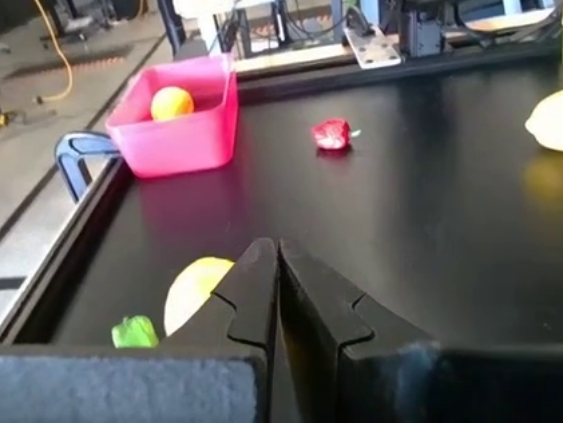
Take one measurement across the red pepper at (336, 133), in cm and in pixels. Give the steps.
Physical size ≈ 3.6 cm
Endpoints: (313, 133), (349, 133)
Size in the image = 349 - 313 = 36 px
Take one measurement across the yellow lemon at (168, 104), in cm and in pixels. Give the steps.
Physical size ≈ 5.2 cm
Endpoints: (151, 104), (193, 104)
Size in the image = 193 - 151 = 42 px
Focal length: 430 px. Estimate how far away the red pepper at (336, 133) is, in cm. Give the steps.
Depth = focal length * physical size / size in the image = 430 * 3.6 / 36 = 43.0 cm
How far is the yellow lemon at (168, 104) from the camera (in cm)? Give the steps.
Depth = focal length * physical size / size in the image = 430 * 5.2 / 42 = 53.2 cm
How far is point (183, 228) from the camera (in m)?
0.386
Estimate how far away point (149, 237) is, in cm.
38.6
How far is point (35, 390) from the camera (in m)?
0.035
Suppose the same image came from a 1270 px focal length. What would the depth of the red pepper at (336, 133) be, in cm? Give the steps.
Depth = focal length * physical size / size in the image = 1270 * 3.6 / 36 = 127.0 cm
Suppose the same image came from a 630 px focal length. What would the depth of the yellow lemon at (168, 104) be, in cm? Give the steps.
Depth = focal length * physical size / size in the image = 630 * 5.2 / 42 = 78.0 cm
